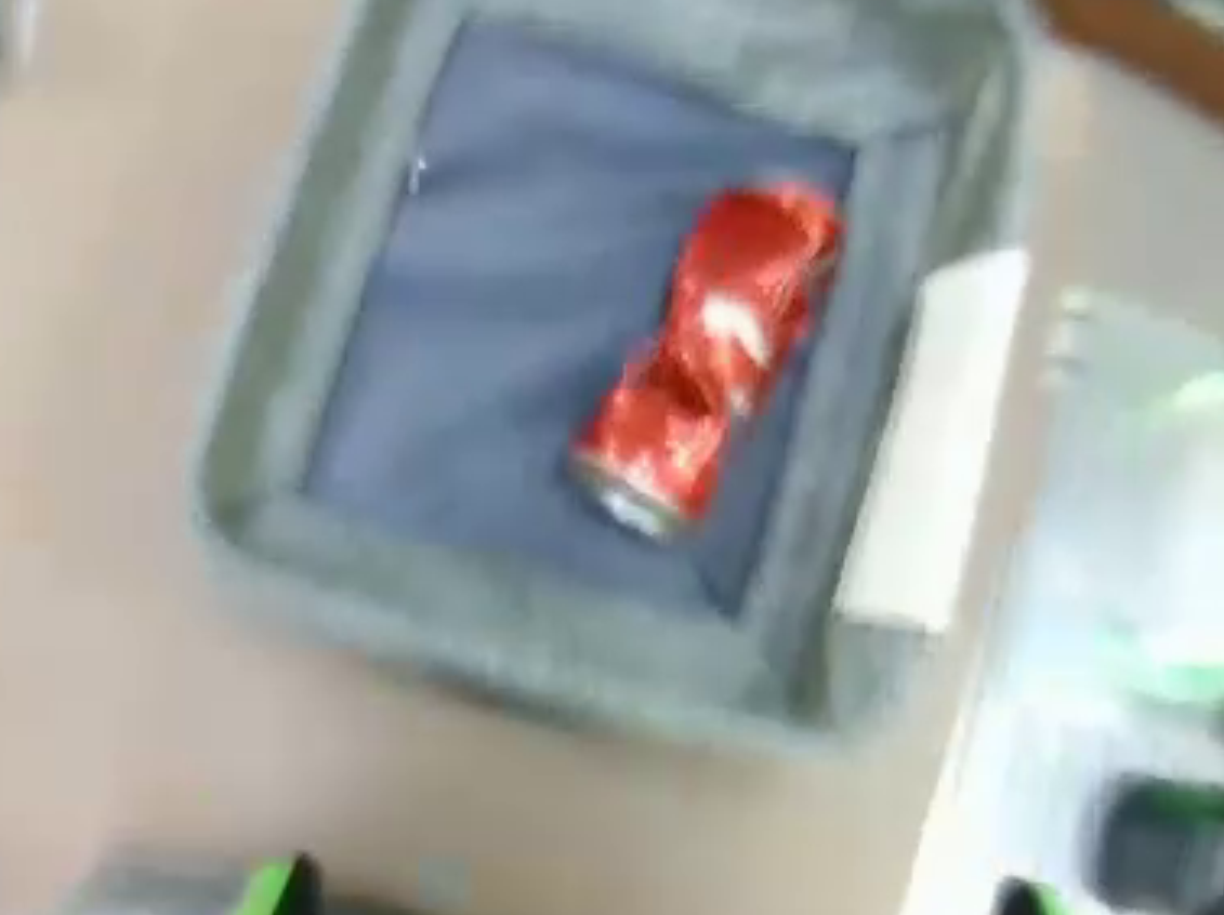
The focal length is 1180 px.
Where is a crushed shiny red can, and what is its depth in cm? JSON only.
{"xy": [764, 241], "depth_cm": 38.1}
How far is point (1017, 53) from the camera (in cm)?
36.5
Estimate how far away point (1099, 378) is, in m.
0.59
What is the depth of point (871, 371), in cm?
42.1
